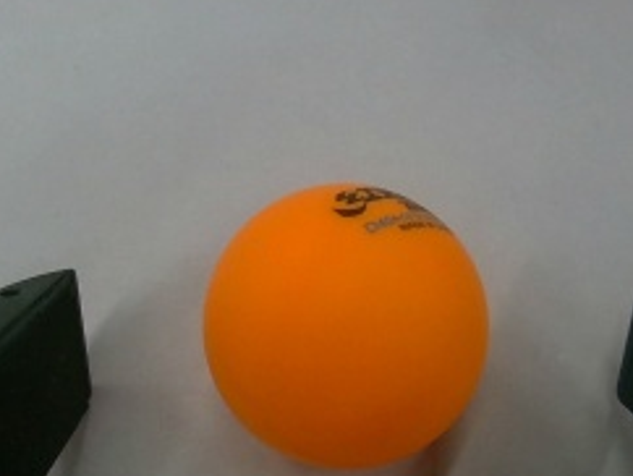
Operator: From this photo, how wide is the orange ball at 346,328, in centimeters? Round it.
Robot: It measures about 4 cm.
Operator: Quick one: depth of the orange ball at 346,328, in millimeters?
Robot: 66 mm.
